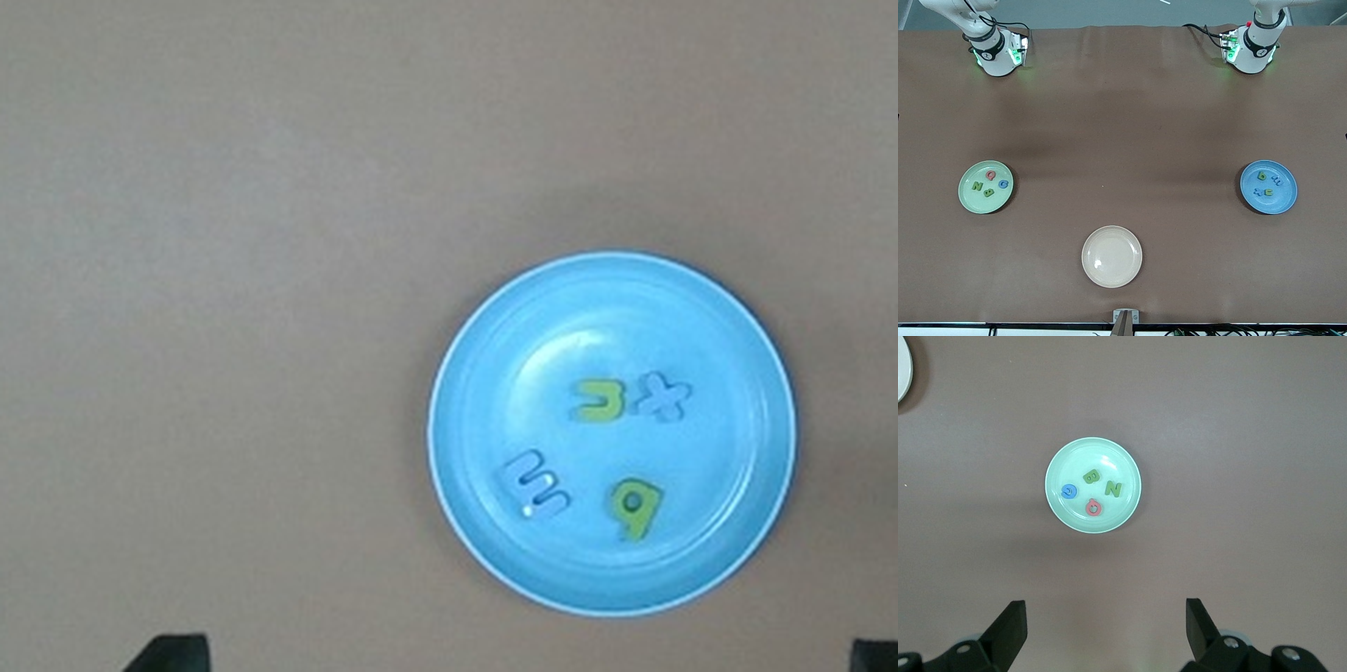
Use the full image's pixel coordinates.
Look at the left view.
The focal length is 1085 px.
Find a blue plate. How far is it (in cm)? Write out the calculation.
Pixel: (537, 344)
Endpoints: (427, 434), (796, 434)
Size in the image = 796 - 427 = 369 px
Physical size ≈ 20.1 cm
Distance from the camera = focal length · physical size / size in the image = 1085 · 20.1 / 369 = 59.1 cm
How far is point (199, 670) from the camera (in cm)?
14.9
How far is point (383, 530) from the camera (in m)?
0.616
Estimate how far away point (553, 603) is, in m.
0.590
